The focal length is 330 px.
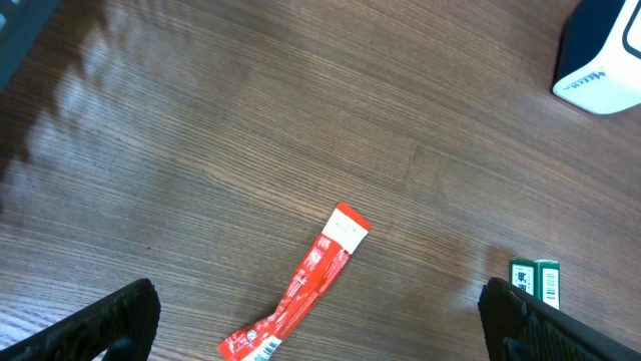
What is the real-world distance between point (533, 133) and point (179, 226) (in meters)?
0.357

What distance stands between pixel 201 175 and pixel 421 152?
195 millimetres

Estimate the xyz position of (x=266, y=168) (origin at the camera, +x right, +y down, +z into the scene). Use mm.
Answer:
(-44, -10, 265)

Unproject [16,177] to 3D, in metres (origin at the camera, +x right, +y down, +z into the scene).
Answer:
(-0.207, -0.003, 0.219)

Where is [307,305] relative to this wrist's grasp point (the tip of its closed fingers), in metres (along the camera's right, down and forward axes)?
(-0.009, 0.061, 0.153)

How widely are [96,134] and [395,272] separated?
0.851 ft

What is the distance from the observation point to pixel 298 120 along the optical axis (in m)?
0.276

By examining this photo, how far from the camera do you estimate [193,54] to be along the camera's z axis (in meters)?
0.259

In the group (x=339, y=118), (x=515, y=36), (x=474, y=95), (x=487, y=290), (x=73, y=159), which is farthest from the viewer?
(x=515, y=36)

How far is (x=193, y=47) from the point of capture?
260 millimetres

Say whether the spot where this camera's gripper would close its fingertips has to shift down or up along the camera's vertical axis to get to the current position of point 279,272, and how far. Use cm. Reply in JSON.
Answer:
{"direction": "down", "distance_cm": 3.8}

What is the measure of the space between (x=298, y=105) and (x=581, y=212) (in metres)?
0.326

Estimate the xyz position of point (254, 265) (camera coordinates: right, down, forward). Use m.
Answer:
(-0.052, 0.065, 0.254)

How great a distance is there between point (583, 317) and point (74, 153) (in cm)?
48.8

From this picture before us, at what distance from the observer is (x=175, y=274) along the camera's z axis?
238mm

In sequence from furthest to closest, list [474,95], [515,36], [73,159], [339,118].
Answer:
[515,36] > [474,95] > [339,118] > [73,159]

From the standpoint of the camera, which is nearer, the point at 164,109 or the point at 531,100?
the point at 164,109

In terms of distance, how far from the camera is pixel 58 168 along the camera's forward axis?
0.226 metres

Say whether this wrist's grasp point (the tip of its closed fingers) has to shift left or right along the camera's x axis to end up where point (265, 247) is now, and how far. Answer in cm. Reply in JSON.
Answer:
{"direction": "left", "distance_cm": 4.3}

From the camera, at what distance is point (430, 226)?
29.8 centimetres

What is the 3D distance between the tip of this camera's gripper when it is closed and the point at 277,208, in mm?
172

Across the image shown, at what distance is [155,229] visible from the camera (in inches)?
9.37

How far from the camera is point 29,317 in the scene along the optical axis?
212mm

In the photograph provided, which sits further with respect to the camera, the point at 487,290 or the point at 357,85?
the point at 357,85

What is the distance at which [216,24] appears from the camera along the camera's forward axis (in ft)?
0.876

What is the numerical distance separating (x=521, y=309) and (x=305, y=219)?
0.660 ft
